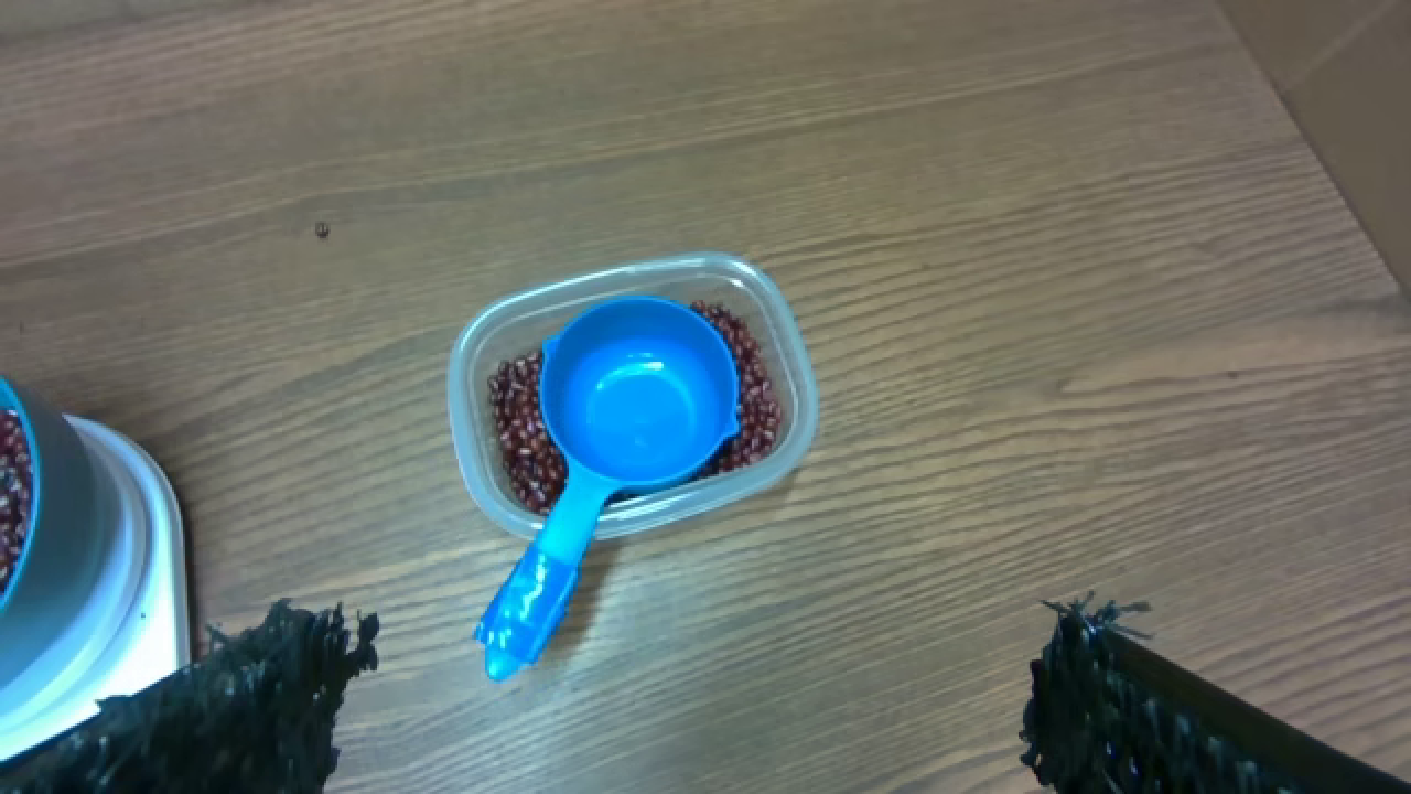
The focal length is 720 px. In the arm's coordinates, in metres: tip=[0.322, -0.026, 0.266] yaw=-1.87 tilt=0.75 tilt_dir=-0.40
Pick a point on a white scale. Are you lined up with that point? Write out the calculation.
White scale: at (120, 649)
Where the gripper would land, going straight down: (646, 635)
Offset right in the image ≈ -0.232 m
Offset up in the image ≈ -0.009 m
Image right, in the arm's axes = (cos(yaw), sin(yaw)) = (cos(-1.87), sin(-1.87)) = (-0.295, -0.956)
Image up, in the arm's axes = (-sin(yaw), cos(yaw)) = (0.956, -0.295)
Move = offset right × image right + offset up × image up = -0.232 × (-0.295, -0.956) + (-0.009) × (0.956, -0.295) = (0.060, 0.224) m
Goal = tip + move = (0.322, -0.026) + (0.060, 0.224) = (0.382, 0.198) m
Length of the move = √(0.060² + 0.224²) = 0.232 m
Lined up (within 0.02 m)? 0.232 ≥ 0.02, so no
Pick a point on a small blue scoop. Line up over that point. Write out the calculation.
Small blue scoop: at (640, 382)
Where the gripper would land, going straight down: (646, 635)
Offset right in the image ≈ -0.008 m
Offset up in the image ≈ 0.121 m
Image right, in the arm's axes = (cos(yaw), sin(yaw)) = (cos(-1.87), sin(-1.87)) = (-0.295, -0.956)
Image up, in the arm's axes = (-sin(yaw), cos(yaw)) = (0.956, -0.295)
Move = offset right × image right + offset up × image up = -0.008 × (-0.295, -0.956) + 0.121 × (0.956, -0.295) = (0.118, -0.028) m
Goal = tip + move = (0.322, -0.026) + (0.118, -0.028) = (0.440, -0.054) m
Length of the move = √(0.118² + (-0.028)²) = 0.121 m
Lined up to begin with (within 0.02 m)? 0.121 ≥ 0.02, so no
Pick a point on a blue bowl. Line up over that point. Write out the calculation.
Blue bowl: at (67, 541)
Where the gripper would land, going straight down: (646, 635)
Offset right in the image ≈ -0.222 m
Offset up in the image ≈ 0.031 m
Image right, in the arm's axes = (cos(yaw), sin(yaw)) = (cos(-1.87), sin(-1.87)) = (-0.295, -0.956)
Image up, in the arm's axes = (-sin(yaw), cos(yaw)) = (0.956, -0.295)
Move = offset right × image right + offset up × image up = -0.222 × (-0.295, -0.956) + 0.031 × (0.956, -0.295) = (0.095, 0.203) m
Goal = tip + move = (0.322, -0.026) + (0.095, 0.203) = (0.417, 0.177) m
Length of the move = √(0.095² + 0.203²) = 0.224 m
Lined up to begin with (within 0.02 m)? 0.224 ≥ 0.02, so no
